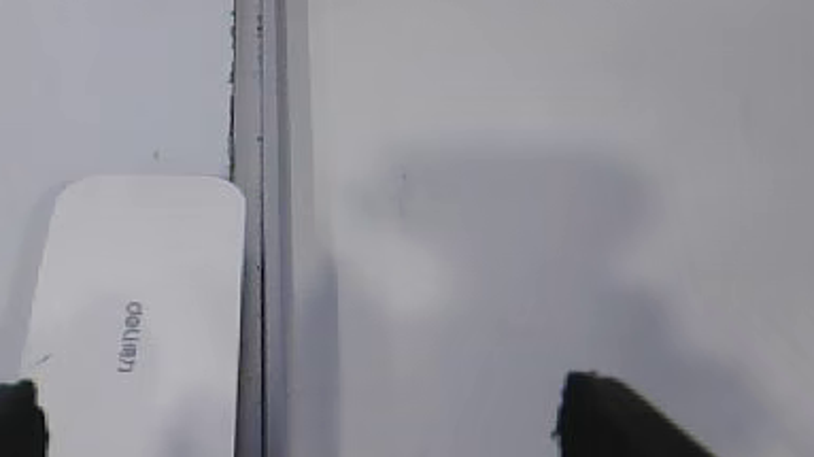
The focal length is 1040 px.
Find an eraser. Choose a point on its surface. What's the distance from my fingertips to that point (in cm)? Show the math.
Where the fingertips would meet: at (298, 445), depth ≈ 12.1 cm
Eraser: at (145, 373), depth ≈ 28.7 cm
Forward = object depth - fingertip depth = 28.7 - 12.1 = 16.6 cm
Right of the fingertips ≈ -4.4 cm
Down from the fingertips ≈ 1.5 cm
Straight-line distance = √(forward² + right² + down²) = √(16.6² + (-4.4)² + 1.5²) = 17.2 cm
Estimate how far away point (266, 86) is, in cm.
39.8
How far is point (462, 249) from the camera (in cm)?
36.4
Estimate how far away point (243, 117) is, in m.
0.383
